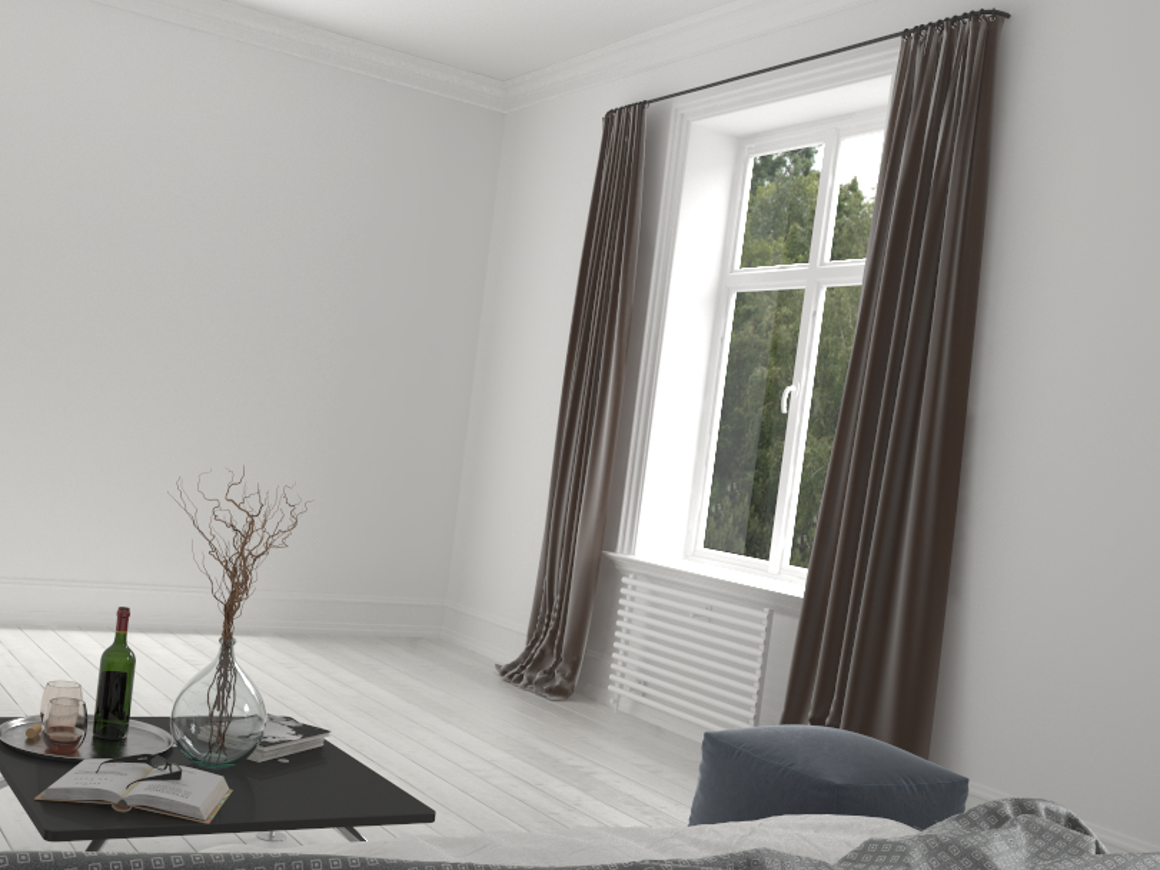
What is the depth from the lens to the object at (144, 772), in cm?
254.6
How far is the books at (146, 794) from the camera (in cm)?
254.3
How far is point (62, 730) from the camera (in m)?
2.758
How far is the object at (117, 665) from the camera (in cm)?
295.7
